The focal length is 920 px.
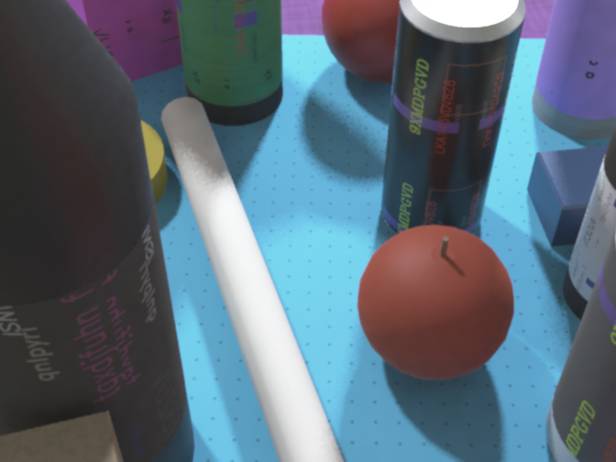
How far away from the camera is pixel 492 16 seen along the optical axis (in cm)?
37.8

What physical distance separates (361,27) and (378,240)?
0.125m

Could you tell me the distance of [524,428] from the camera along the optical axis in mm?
400

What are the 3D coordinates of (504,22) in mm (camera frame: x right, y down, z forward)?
(80, -85, 376)

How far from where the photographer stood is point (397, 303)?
0.379 metres

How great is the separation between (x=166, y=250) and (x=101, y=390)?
0.581ft

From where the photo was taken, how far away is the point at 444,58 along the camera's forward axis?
381 mm

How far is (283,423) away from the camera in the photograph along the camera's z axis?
375 mm

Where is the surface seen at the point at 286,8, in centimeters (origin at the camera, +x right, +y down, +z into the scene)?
(-1.5, -15.0, 61.8)

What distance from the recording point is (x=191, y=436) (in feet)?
1.251

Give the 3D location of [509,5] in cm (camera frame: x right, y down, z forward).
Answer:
(8.4, -9.4, 38.3)

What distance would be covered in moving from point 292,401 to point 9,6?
215mm

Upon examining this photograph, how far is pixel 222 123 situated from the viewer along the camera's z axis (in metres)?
0.533

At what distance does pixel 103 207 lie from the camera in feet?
0.812

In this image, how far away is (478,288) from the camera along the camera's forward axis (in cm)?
37.8

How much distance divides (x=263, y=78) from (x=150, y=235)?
0.251 metres
